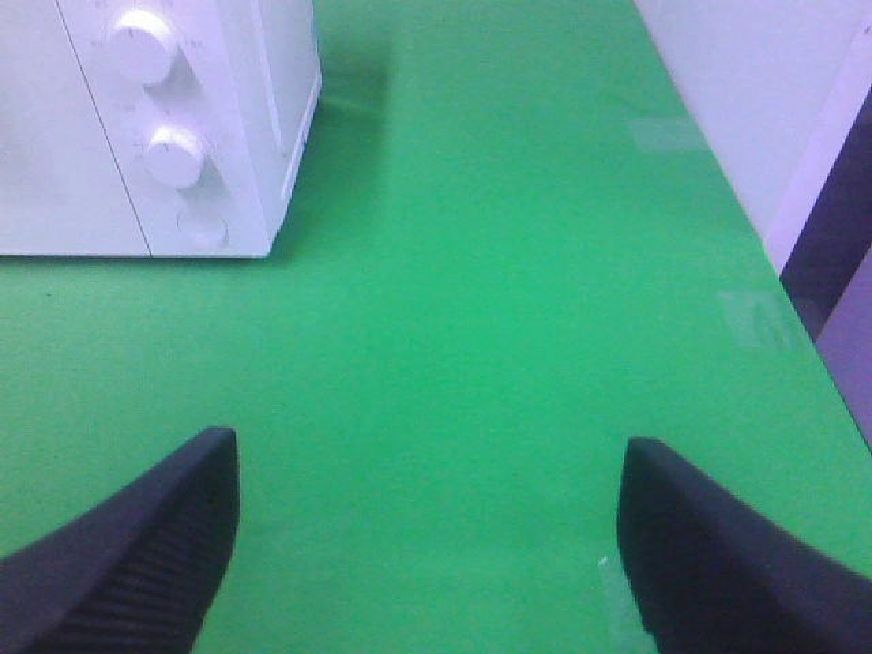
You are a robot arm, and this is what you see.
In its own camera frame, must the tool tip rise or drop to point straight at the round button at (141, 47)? up
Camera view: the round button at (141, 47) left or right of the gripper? left
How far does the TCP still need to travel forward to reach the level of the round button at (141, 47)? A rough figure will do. approximately 32 cm
